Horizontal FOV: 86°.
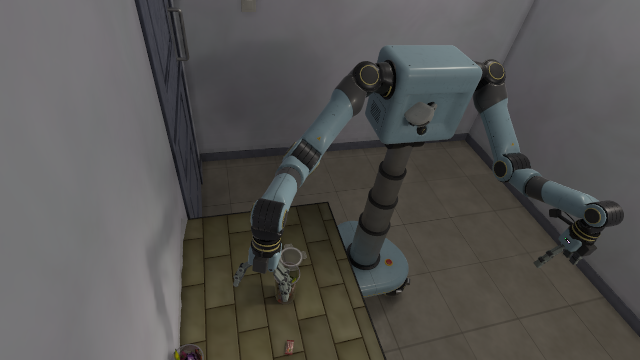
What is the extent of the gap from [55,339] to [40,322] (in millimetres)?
38

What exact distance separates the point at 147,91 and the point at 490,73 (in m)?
1.116

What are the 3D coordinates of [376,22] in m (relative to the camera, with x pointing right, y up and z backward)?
(0.385, 1.072, -2.337)

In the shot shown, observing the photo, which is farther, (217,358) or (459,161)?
(459,161)

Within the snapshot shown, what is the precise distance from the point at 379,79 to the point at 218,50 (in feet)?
4.852

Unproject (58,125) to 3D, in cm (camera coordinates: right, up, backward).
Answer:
(-32.9, 6.9, -43.1)

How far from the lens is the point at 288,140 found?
2849 mm

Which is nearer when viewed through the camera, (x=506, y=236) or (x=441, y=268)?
(x=441, y=268)

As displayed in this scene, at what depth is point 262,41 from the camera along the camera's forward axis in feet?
7.314

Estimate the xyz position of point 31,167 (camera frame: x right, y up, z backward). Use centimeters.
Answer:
(-30.4, 1.3, -36.2)

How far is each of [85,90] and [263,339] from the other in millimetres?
876

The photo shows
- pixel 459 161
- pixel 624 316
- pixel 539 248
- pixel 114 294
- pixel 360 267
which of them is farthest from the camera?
pixel 459 161

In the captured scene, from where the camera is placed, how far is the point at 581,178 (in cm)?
232.6

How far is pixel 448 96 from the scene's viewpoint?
119.0 cm

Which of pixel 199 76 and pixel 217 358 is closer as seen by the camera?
pixel 217 358

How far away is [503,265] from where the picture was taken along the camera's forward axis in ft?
7.698

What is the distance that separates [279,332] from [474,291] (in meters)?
1.550

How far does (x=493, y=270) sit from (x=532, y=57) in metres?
1.620

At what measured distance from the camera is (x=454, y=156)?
10.451ft

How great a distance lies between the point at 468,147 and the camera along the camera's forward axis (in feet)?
10.877

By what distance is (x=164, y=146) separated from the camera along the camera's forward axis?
1.176 m

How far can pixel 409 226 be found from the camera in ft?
8.227

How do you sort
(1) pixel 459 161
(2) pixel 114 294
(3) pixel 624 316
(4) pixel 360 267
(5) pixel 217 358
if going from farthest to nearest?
(1) pixel 459 161 → (3) pixel 624 316 → (4) pixel 360 267 → (5) pixel 217 358 → (2) pixel 114 294
